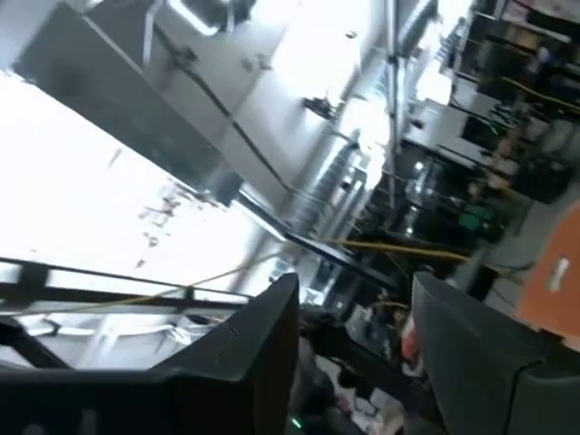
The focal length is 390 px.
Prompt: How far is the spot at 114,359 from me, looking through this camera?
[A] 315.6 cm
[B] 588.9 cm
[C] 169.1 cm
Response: [A]

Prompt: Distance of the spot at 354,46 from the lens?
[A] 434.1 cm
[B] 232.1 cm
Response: [A]

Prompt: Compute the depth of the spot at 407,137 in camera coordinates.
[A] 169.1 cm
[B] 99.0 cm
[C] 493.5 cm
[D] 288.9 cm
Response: [C]

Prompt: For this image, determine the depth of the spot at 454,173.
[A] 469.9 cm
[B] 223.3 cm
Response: [A]

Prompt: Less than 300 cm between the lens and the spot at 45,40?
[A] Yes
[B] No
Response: [A]

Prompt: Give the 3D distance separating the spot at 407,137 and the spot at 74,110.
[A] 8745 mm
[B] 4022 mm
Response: [B]

